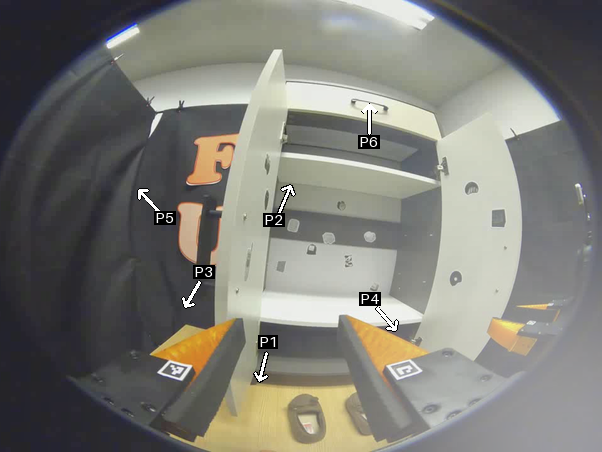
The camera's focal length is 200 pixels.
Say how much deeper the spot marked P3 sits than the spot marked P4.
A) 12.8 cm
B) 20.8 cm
B
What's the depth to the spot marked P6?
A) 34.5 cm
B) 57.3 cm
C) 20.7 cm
B
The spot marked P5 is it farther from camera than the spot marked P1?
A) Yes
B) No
A
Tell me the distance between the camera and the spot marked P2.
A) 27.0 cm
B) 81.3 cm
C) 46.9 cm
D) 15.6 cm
B
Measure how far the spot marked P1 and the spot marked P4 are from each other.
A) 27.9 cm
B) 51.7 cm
B
